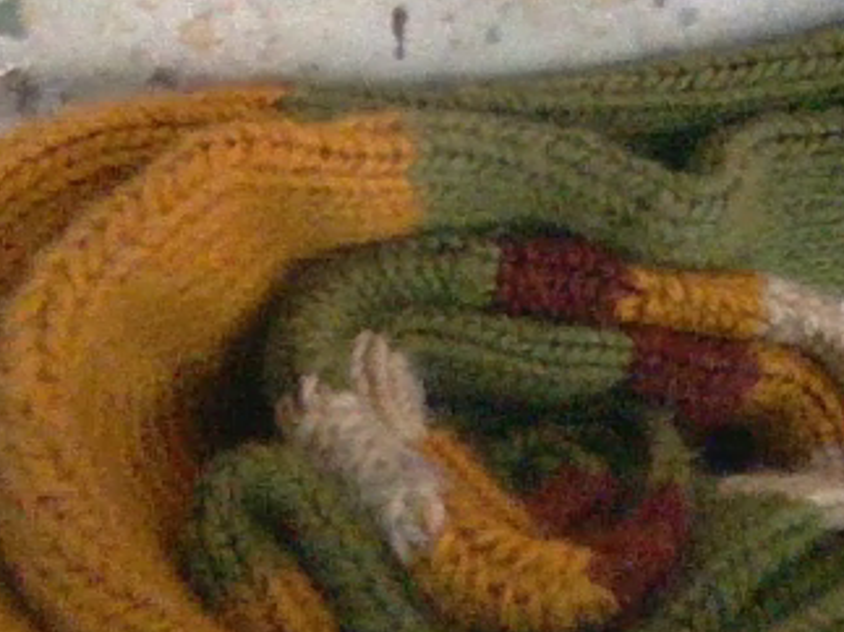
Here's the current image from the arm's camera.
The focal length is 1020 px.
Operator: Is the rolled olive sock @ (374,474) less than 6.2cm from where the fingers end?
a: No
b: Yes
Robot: b
